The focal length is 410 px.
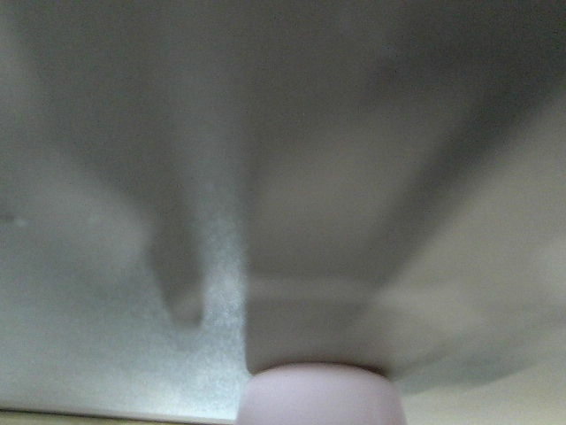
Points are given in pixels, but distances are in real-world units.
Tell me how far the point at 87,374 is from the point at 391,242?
151 millimetres

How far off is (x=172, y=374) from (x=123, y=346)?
0.115 feet

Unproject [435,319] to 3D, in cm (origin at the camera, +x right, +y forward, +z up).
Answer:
(3.8, 10.2, -2.7)

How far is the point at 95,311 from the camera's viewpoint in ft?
0.356

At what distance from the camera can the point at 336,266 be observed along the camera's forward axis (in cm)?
8.2

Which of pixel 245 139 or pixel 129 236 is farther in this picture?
pixel 129 236

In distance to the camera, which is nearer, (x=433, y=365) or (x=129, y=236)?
(x=129, y=236)

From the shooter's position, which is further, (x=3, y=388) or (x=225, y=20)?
(x=3, y=388)

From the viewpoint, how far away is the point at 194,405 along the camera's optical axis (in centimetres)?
21.6

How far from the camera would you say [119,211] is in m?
0.069

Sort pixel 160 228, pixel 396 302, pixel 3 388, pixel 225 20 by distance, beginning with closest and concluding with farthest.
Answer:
pixel 225 20
pixel 160 228
pixel 396 302
pixel 3 388

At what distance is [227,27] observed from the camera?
0.135ft

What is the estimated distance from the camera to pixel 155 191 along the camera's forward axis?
0.064m

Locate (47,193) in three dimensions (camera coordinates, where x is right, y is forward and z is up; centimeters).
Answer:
(-3.8, 6.6, 0.3)

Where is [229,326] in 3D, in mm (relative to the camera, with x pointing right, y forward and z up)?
(-15, 113, -32)

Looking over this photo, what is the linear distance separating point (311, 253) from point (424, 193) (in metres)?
0.025

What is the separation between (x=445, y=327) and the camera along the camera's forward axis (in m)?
0.106

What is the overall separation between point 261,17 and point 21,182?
4.8 cm

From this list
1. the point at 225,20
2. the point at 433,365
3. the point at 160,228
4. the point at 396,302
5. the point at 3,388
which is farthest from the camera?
the point at 3,388

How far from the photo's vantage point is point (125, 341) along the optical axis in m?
0.129

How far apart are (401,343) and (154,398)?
0.467 feet

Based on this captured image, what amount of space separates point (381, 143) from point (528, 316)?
2.84 inches

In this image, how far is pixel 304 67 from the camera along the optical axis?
4.5 centimetres
